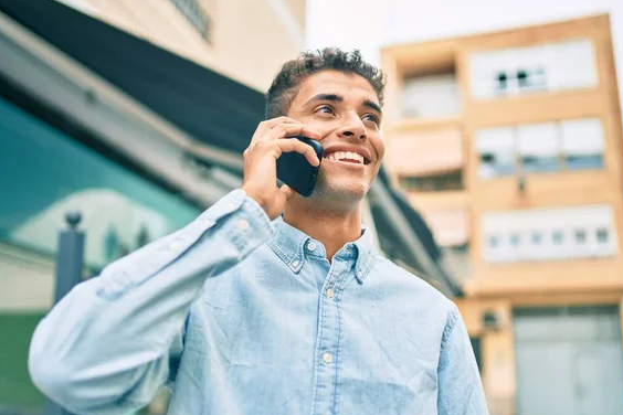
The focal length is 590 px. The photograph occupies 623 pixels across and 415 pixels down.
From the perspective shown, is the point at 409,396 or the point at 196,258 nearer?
the point at 196,258

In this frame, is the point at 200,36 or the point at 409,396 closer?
the point at 409,396

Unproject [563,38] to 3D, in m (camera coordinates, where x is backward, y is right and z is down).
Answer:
(-18.77, 8.04, -5.40)

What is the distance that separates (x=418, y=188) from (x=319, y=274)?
737 inches

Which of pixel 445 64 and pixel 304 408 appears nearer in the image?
pixel 304 408

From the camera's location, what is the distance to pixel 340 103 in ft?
4.62

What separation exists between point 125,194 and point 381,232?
3097mm

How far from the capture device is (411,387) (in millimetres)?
1188

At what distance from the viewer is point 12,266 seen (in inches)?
133

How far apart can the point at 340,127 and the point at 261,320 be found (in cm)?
48

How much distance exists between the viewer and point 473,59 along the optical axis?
64.6 ft

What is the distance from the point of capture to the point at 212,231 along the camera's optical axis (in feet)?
3.33

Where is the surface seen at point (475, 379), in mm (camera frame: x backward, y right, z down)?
(-1291, 360, 377)

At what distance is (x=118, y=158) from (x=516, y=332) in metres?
16.3

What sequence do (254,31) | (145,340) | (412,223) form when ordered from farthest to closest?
1. (412,223)
2. (254,31)
3. (145,340)

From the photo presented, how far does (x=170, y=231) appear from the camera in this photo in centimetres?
493

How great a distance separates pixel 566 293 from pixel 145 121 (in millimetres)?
16332

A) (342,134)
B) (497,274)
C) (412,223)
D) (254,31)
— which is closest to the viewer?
(342,134)

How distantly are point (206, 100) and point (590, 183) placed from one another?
1683 centimetres

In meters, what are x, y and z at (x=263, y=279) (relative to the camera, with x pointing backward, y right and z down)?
(-1.25, -0.10, 0.15)

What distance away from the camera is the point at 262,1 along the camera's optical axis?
16.4ft

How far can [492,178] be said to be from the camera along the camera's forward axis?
18.5 metres

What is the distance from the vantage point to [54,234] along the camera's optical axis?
146 inches
